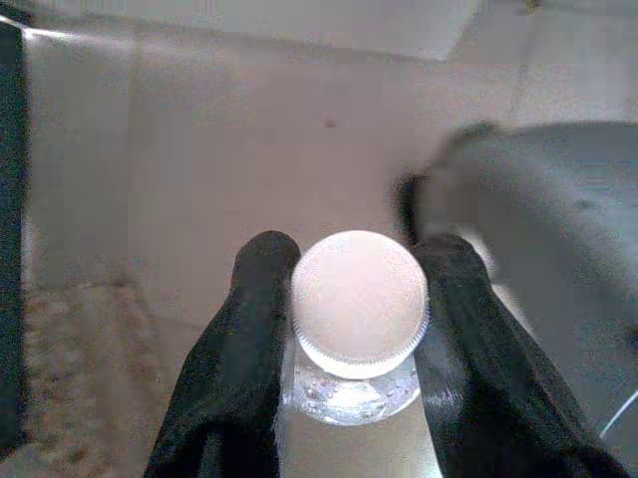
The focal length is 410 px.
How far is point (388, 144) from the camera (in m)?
0.589
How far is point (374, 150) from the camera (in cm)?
59.4
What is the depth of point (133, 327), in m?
0.700
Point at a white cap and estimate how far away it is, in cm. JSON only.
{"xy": [360, 284], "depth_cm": 8.2}
